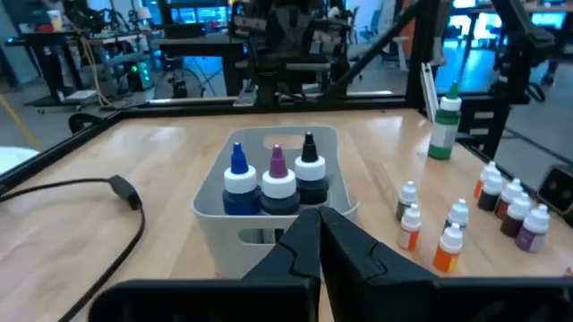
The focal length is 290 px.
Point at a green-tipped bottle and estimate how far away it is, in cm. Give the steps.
Location: (448, 114)
Opposite edges: (435, 118), (459, 123)
Apparent size = sqrt((459 - 435)^2 + (123 - 118)^2) = 25 px
Actual size ≈ 3.6 cm
Distance from the camera = focal length * actual size / apparent size = 290 * 3.6 / 25 = 41.8 cm
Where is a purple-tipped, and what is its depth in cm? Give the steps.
Location: (277, 170)
Opposite edges: (278, 144), (278, 177)
Apparent size = 177 - 144 = 33 px
Actual size ≈ 2.7 cm
Distance from the camera = focal length * actual size / apparent size = 290 * 2.7 / 33 = 23.7 cm
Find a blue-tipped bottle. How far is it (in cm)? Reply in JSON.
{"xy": [242, 192], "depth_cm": 24.6}
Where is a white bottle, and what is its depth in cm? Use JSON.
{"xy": [410, 224], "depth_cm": 28.7}
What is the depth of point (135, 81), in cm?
388.7
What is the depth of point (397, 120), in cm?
64.0
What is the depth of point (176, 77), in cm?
323.4
